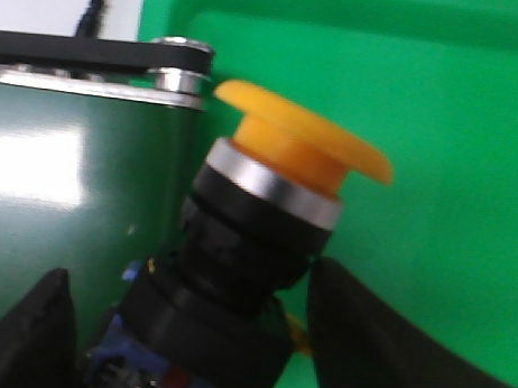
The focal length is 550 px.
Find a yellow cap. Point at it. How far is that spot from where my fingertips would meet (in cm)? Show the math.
Where the fingertips would meet: pixel (197, 306), depth: about 11.7 cm
Yellow cap: pixel (293, 140), depth: about 10.3 cm
Forward = object depth - fingertip depth = 10.3 - 11.7 = -1.4 cm
Right of the fingertips: about 1.8 cm
Down from the fingertips: about -3.5 cm
Total distance = sqrt(forward^2 + right^2 + down^2) = sqrt((-1.4)^2 + 1.8^2 + (-3.5)^2) = 4.2 cm
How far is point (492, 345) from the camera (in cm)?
28.6
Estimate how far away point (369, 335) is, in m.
0.088
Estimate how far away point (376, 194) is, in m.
0.283
